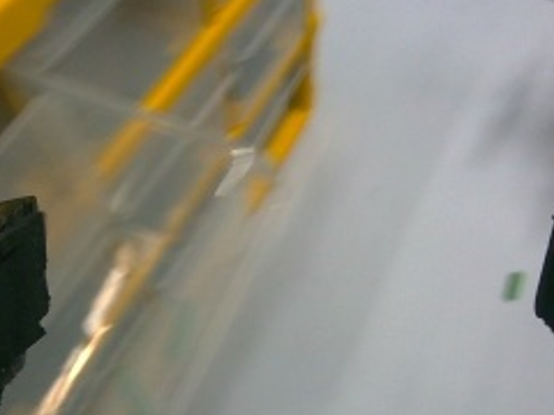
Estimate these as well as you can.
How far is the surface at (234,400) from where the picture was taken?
About 0.377m
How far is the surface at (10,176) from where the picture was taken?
About 0.148m
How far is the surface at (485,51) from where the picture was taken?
About 0.564m
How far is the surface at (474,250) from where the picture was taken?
About 0.442m
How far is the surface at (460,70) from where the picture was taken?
About 0.550m
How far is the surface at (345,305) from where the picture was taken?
About 0.416m
